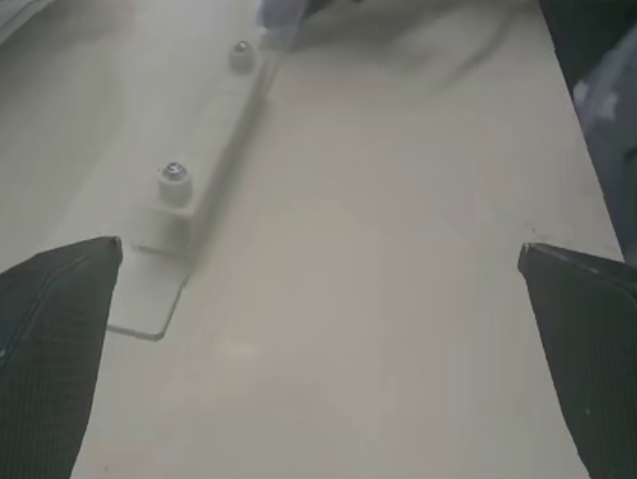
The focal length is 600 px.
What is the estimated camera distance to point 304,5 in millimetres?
355

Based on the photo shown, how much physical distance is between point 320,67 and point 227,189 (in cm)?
11.0

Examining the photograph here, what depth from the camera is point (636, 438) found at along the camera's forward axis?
74 mm

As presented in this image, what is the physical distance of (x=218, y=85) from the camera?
0.989 ft

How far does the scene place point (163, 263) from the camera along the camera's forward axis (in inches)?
8.76

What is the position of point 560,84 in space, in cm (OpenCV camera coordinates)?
(14.0, -9.0, 35.3)

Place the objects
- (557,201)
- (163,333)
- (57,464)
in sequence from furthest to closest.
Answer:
(557,201), (163,333), (57,464)

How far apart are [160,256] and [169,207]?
0.078 ft

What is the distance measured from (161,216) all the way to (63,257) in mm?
158

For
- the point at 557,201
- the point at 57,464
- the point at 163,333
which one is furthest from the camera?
the point at 557,201

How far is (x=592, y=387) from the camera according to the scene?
3.27 inches

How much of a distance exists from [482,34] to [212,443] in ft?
0.976

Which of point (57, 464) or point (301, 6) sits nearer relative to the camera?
point (57, 464)

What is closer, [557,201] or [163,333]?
[163,333]

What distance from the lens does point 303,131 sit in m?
0.284

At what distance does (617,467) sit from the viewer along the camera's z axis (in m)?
0.078

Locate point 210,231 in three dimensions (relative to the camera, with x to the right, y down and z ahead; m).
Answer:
(-0.042, -0.003, 0.233)

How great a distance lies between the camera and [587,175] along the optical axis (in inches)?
11.64

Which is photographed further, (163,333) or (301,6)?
(301,6)

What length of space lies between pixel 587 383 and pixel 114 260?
0.237ft

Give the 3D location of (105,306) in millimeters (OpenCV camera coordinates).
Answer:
(-34, 11, 93)

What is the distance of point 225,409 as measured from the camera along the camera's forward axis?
0.620 feet
